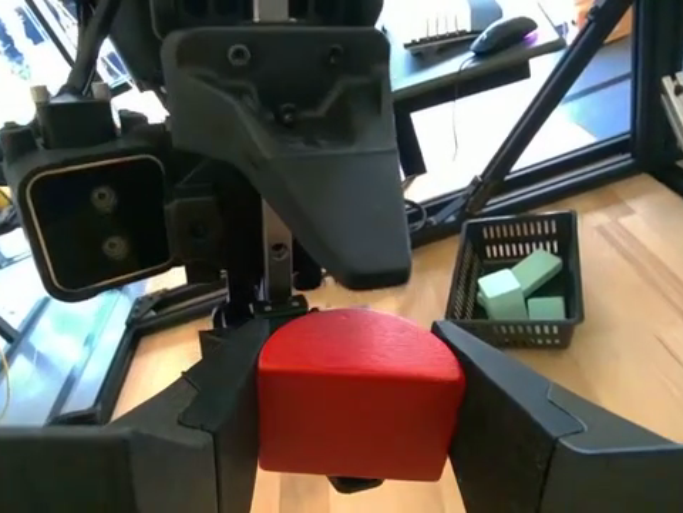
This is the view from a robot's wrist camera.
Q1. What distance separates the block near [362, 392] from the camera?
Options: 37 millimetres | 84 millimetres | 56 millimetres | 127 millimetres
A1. 84 millimetres

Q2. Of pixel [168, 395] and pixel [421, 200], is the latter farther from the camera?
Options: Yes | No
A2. Yes

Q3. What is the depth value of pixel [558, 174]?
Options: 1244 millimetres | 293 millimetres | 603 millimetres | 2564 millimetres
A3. 603 millimetres

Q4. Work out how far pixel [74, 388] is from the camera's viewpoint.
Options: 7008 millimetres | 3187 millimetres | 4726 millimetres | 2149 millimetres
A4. 2149 millimetres

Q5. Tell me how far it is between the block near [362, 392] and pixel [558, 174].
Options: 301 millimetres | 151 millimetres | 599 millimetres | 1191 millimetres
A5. 599 millimetres

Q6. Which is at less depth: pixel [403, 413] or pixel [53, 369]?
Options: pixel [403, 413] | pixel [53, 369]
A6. pixel [403, 413]

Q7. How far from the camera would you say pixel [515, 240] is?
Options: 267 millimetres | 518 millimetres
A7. 518 millimetres

